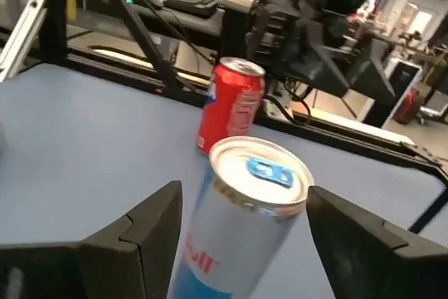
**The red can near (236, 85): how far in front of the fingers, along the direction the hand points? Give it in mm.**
212 mm forward.

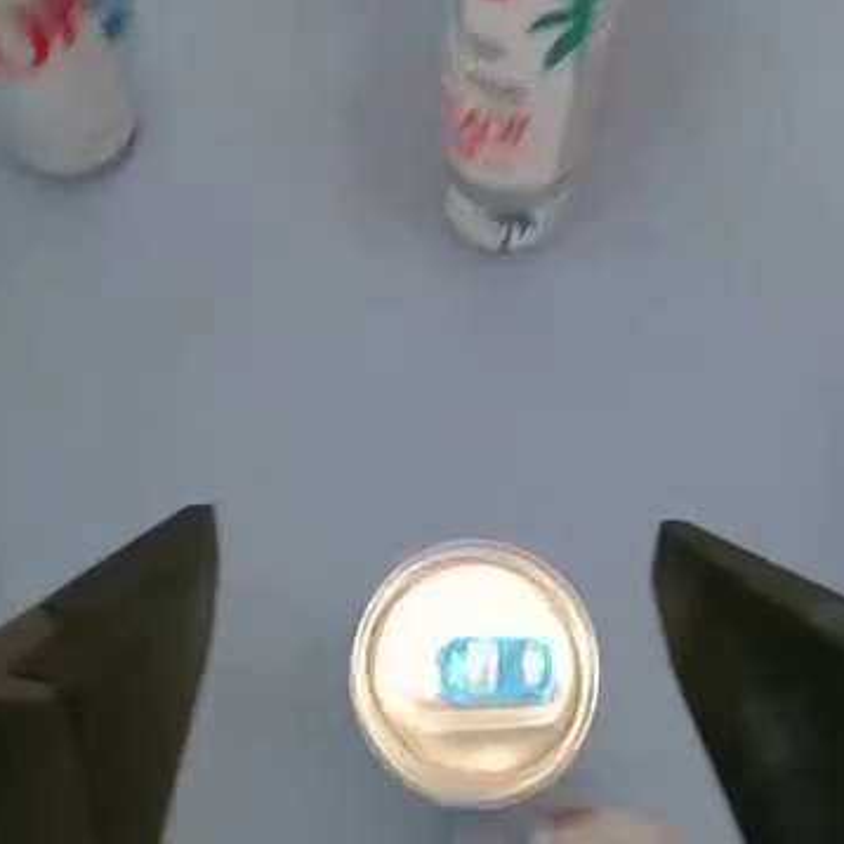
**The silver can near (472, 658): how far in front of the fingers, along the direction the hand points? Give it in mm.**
32 mm forward.

